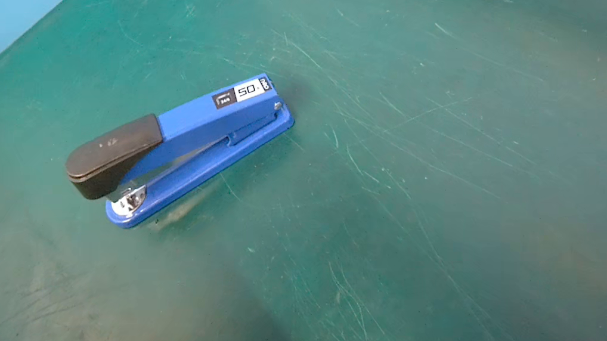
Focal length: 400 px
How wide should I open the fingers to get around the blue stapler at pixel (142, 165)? 5.4 centimeters
